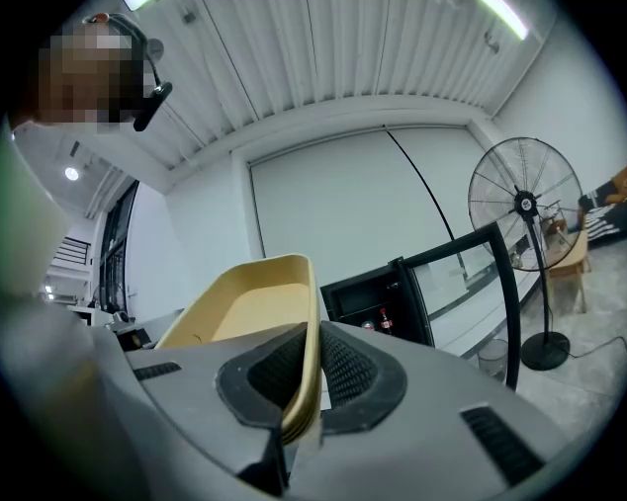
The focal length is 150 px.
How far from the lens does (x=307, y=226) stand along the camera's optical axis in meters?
1.35

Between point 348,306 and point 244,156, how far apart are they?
185.6 cm

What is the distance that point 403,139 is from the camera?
1.43m

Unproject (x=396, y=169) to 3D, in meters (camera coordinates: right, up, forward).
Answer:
(0.881, 0.867, 1.357)

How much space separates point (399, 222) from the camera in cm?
125.0

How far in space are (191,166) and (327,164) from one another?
1.67 m

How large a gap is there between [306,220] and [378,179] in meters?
0.85

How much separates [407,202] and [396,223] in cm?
28.3

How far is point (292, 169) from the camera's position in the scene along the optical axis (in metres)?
1.50

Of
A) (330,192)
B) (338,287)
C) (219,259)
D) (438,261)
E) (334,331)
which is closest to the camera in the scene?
(334,331)

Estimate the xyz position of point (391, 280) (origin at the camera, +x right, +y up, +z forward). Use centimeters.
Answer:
(36.7, -14.1, 65.3)

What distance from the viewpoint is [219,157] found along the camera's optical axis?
1442 mm

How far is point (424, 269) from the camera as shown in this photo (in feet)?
1.66

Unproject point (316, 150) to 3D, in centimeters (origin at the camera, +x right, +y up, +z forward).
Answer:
(3.8, 114.5, 152.1)

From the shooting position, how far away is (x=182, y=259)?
4.021 feet

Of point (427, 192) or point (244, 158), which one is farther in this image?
point (244, 158)

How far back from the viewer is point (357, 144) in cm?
147.7

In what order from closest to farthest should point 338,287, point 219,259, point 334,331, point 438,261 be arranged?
1. point 334,331
2. point 438,261
3. point 338,287
4. point 219,259

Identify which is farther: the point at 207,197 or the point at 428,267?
the point at 207,197

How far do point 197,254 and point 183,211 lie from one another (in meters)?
0.61

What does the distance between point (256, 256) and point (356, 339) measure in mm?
1252

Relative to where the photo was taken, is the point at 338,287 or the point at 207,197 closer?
the point at 338,287

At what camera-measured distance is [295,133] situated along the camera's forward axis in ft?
4.63
